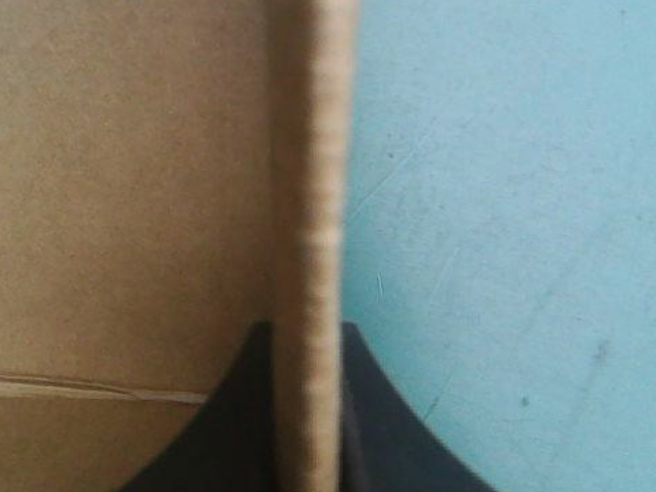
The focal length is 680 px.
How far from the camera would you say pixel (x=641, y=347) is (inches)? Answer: ~11.7 inches
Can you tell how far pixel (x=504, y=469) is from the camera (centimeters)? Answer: ~29.7 centimeters
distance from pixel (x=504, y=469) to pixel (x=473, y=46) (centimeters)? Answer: ~18.3 centimeters
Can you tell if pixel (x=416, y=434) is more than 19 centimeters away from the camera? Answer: no
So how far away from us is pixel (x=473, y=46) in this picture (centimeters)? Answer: ~30.4 centimeters
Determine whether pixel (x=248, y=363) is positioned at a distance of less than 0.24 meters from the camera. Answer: yes
